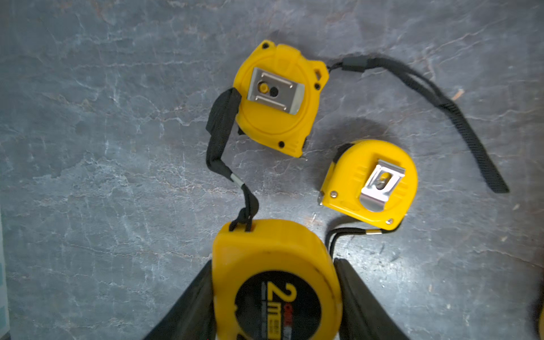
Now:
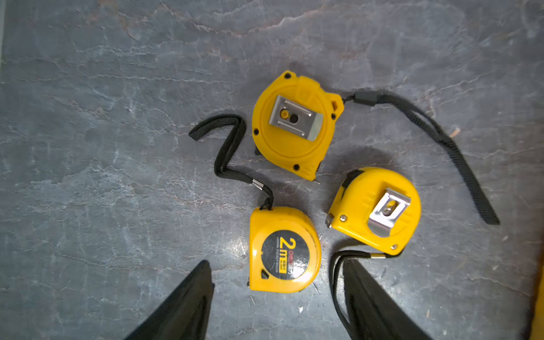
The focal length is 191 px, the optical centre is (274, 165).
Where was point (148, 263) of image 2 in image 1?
[148, 248]
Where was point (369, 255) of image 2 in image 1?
[364, 231]
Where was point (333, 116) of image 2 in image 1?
[317, 85]
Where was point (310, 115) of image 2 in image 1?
[291, 86]
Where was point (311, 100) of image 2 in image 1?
[291, 70]
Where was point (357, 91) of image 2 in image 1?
[345, 57]
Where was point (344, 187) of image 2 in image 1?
[334, 162]
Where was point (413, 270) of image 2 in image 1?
[413, 244]
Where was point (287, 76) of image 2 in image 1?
[265, 46]
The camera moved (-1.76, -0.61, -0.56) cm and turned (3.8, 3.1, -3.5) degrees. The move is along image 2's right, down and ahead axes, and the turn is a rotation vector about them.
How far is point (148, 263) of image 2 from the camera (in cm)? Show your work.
Same point in image 1: (148, 248)
Lens distortion: small, but non-square pixels can throw off triangulation
Depth by eye ≈ 17.3 cm
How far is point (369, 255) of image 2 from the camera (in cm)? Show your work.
Same point in image 1: (364, 231)
Lens distortion: small
Corrected for the turn = (364, 231) rotated by (-3.8, -3.1, 3.5) degrees = (349, 249)
Shift in x = 349 - 369 = -20 px
Pixels from centre = 349 - 274 = 75 px
Depth = (focal length × move right - pixels from centre × move ahead) / shift = (191 × (-1.76) - 75 × (-0.56)) / (-20) = (-336.16 - (-42)) / (-20) = -294.16 / (-20) = 14.7 cm
